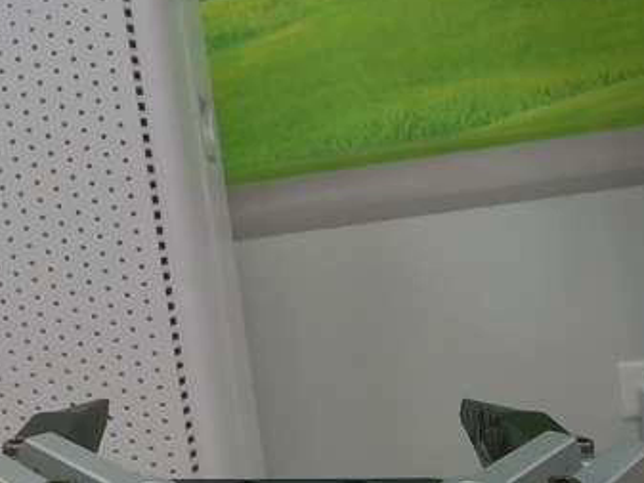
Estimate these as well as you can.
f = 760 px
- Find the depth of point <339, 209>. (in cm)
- Approximately 113.7 cm
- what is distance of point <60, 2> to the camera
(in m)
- Approximately 0.645 m
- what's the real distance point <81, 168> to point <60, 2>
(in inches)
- Approximately 5.8 in
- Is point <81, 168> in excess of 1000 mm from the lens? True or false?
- False
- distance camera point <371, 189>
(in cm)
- Approximately 113.4 cm
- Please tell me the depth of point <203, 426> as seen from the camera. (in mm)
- Approximately 693 mm
